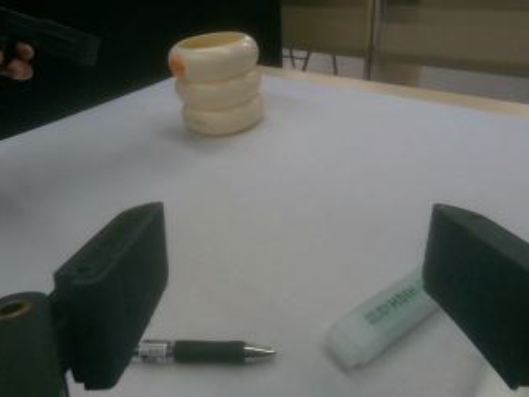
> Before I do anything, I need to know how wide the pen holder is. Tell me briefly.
Close to 9.4 cm.
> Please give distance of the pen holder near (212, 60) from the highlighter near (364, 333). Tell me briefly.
Around 30.6 cm, point to point.
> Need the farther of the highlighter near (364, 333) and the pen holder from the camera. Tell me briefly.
I think the pen holder.
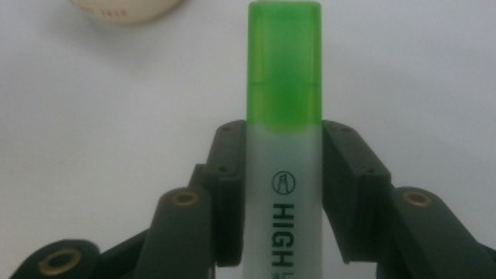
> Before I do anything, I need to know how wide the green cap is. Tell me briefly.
Close to 1.8 cm.
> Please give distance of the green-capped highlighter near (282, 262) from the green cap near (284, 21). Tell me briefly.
Around 6.0 cm, point to point.
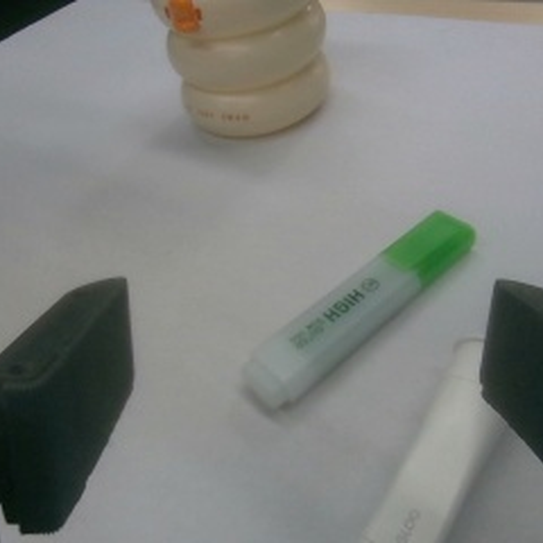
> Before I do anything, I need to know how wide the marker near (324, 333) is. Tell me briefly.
Close to 2.3 cm.
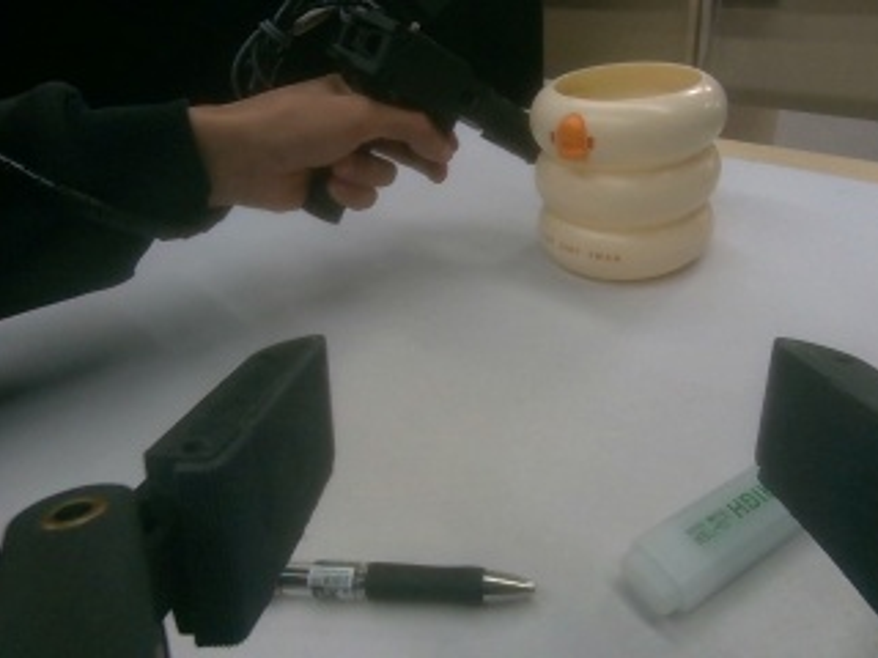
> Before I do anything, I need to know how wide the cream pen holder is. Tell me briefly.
Close to 9.7 cm.
